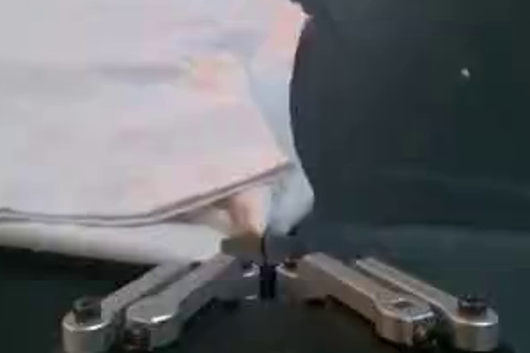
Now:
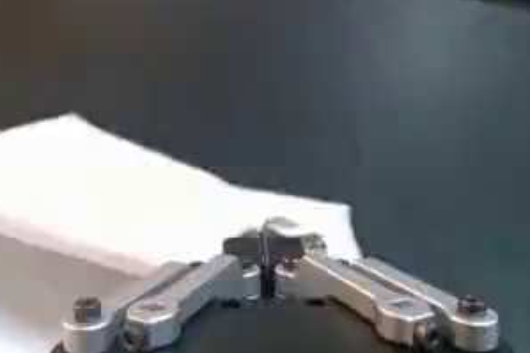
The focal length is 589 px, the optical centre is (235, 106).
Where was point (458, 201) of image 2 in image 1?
[370, 16]
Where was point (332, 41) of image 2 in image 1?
out of view
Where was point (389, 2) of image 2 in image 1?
out of view
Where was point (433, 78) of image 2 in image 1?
out of view
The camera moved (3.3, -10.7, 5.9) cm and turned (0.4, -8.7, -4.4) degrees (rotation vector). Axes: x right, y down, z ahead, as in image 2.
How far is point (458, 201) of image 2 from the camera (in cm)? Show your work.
In image 1: (370, 16)
Lens distortion: small
With the camera's turn undone = (370, 16) rotated by (-0.4, 8.7, 4.4) degrees = (475, 31)
Shift in y = 31 - 201 = -170 px
Pixels from centre = 31 - 106 = -75 px
Depth = (focal length * move down - pixels from centre * move ahead) / shift = (589 * (-10.7) - (-75) * 5.9) / (-170) = (-6302.3 - (-442.5)) / (-170) = -5859.8 / (-170) = 34.5 cm
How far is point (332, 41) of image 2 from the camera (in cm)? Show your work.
In image 1: out of view, so can't triangulate
Depth ≈ 46.6 cm
